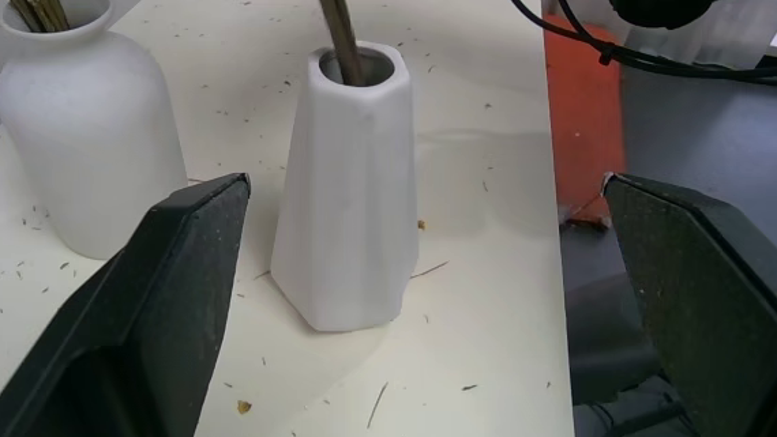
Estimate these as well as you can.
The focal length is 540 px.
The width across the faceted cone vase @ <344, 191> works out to 5.7cm.
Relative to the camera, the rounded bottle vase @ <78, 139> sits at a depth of 23.8cm.
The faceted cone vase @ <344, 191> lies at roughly 21.5cm from the camera.
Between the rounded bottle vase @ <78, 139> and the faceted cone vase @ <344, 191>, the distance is 12.4cm.
